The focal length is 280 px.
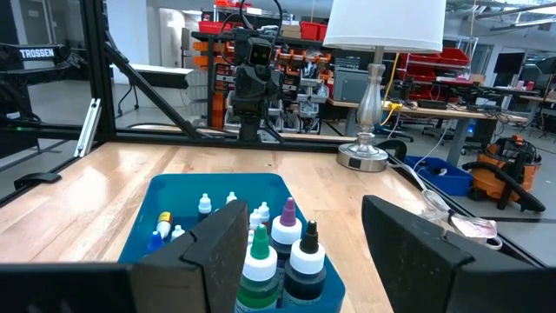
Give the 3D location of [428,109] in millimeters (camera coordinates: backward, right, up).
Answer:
(-2360, 1266, 398)

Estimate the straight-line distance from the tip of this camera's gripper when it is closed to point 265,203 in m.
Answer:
0.284

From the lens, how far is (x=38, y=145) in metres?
3.357

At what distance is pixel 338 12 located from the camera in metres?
0.578

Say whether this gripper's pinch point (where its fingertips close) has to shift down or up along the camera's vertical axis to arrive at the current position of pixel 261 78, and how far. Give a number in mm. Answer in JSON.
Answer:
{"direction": "up", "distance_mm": 179}

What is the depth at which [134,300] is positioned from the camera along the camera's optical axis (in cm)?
3.6

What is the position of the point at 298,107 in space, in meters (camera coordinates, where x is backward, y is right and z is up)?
(-2.307, 0.164, 0.407)

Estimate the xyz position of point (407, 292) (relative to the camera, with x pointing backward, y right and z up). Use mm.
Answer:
(-76, 35, -37)

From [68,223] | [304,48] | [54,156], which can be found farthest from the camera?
[54,156]

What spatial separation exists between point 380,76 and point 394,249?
2.132ft

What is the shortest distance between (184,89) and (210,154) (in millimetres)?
2876

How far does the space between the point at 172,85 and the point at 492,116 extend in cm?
330.0

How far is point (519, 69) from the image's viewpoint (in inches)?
113.88

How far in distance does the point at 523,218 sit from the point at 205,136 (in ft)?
8.934

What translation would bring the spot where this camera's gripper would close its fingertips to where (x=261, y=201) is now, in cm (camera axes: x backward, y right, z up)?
(-31.0, -3.6, -4.7)

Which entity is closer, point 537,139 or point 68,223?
point 68,223

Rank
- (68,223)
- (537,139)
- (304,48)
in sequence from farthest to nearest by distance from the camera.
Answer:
(537,139)
(304,48)
(68,223)

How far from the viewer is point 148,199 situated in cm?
36.9

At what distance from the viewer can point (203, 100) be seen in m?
3.108

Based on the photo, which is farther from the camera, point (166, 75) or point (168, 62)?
point (168, 62)

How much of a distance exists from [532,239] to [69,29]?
628.9cm

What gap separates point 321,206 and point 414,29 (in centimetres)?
37.9

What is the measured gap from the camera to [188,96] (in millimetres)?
3081

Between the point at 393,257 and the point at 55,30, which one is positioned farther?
the point at 55,30

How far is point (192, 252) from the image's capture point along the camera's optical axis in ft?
0.202

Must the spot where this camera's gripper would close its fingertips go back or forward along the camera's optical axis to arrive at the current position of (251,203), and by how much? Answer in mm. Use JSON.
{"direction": "forward", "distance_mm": 309}

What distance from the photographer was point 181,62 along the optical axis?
4.514 m
